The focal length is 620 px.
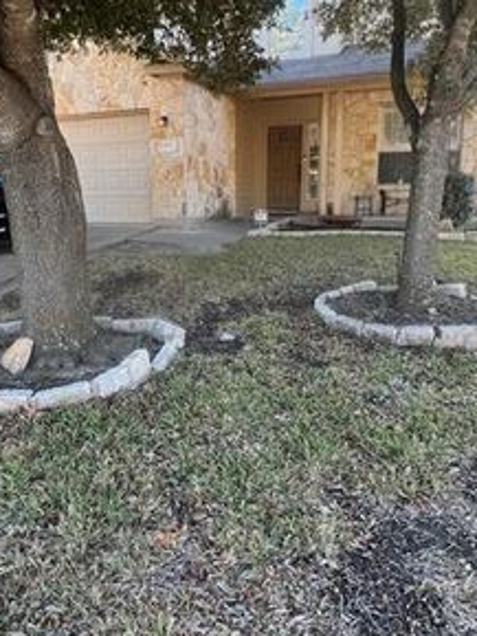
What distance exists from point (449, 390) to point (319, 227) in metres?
7.85

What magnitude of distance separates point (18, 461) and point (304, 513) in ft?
4.99

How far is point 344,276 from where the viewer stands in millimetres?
7152

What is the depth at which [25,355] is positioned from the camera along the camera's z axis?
13.9 ft

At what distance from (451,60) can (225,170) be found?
859 cm

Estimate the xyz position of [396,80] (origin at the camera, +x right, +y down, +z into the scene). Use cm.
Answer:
(134, -202, 528)

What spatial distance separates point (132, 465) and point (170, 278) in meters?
4.12

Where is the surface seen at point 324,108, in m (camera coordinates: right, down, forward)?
(1.64, -4.06, 12.01)

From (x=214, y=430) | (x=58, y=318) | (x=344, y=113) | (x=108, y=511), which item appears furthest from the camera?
(x=344, y=113)

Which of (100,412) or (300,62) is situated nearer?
(100,412)

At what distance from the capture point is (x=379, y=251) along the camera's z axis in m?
8.69

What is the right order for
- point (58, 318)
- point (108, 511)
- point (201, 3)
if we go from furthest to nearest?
point (201, 3), point (58, 318), point (108, 511)

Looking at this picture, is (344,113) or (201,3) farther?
(344,113)

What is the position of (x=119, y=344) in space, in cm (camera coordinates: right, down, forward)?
(-91, 20, 464)

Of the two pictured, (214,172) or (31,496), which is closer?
(31,496)

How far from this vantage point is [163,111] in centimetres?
1105

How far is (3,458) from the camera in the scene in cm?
324

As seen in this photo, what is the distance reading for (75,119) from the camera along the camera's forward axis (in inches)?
474

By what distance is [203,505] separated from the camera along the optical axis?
285 cm

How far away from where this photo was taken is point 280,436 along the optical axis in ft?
11.3

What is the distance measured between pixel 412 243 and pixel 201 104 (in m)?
7.58

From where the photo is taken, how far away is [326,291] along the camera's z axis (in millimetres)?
6443

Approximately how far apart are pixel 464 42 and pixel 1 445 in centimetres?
431
